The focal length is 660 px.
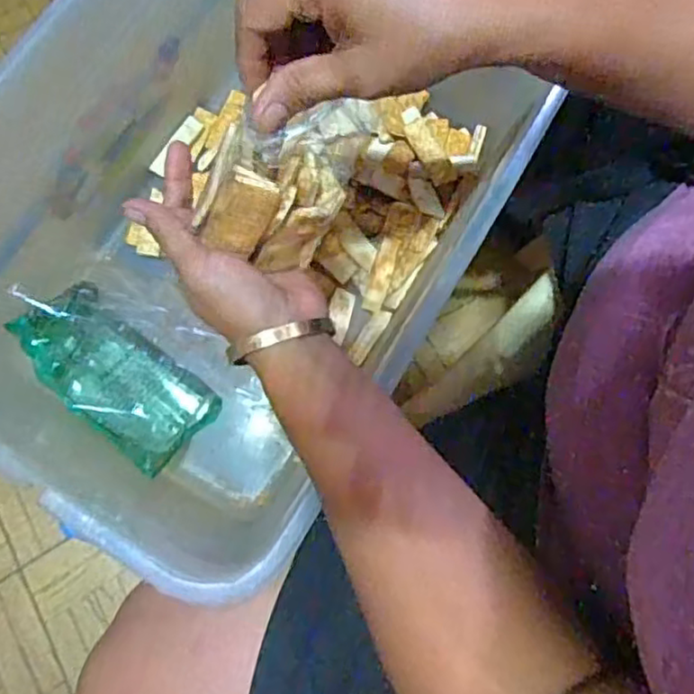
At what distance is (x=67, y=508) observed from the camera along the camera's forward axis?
37.8 cm

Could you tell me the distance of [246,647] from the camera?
37.6 cm

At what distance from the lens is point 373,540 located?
328 millimetres

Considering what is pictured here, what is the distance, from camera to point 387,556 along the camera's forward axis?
0.325 meters

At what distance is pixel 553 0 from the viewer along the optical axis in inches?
11.02

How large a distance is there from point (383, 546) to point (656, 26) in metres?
0.270

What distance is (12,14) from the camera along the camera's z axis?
99.4cm

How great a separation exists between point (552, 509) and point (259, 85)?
260 millimetres

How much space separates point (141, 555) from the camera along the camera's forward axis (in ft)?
1.237

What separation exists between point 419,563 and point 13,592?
2.437 feet

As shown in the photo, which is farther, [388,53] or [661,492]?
[388,53]

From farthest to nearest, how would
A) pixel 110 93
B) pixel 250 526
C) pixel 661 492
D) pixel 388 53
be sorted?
pixel 250 526 > pixel 110 93 > pixel 388 53 > pixel 661 492

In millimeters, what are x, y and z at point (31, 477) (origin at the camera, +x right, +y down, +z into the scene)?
(-182, 74, 387)

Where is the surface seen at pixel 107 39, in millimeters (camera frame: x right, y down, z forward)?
(-188, -242, 490)

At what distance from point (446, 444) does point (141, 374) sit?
0.285m

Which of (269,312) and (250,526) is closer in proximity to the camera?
(269,312)

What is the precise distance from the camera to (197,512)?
59.6 cm

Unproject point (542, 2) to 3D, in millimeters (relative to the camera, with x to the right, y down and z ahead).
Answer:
(86, -152, 278)

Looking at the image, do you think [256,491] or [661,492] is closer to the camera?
[661,492]

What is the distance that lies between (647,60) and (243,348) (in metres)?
0.243

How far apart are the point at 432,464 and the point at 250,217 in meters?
0.159

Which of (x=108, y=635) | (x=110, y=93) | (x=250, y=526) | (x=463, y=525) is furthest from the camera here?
(x=250, y=526)

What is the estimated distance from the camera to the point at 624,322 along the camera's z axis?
0.344 m
